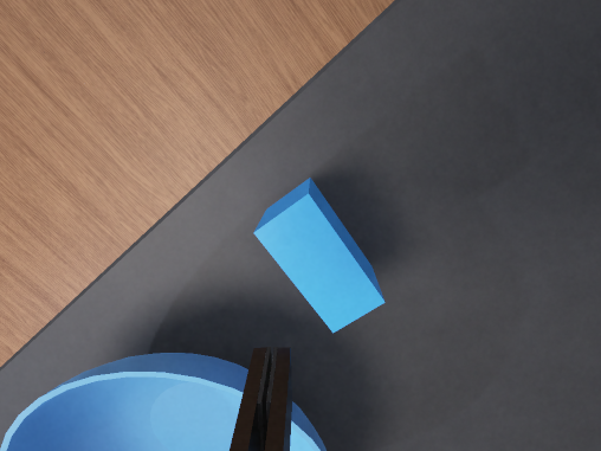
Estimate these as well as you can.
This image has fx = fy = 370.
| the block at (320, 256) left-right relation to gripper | right |
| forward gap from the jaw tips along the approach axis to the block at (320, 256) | 0.067 metres |
